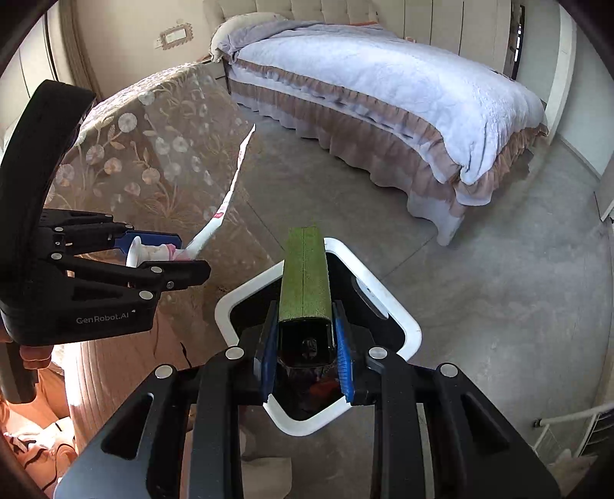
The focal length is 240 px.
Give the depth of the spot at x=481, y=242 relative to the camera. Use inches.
26.2 in
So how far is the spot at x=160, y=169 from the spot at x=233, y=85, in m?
1.645 m
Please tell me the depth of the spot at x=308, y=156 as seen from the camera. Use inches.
38.7 in
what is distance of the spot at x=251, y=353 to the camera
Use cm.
7.9 cm
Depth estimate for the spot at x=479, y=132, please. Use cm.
35.1 cm
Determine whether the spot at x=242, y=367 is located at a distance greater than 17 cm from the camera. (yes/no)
no
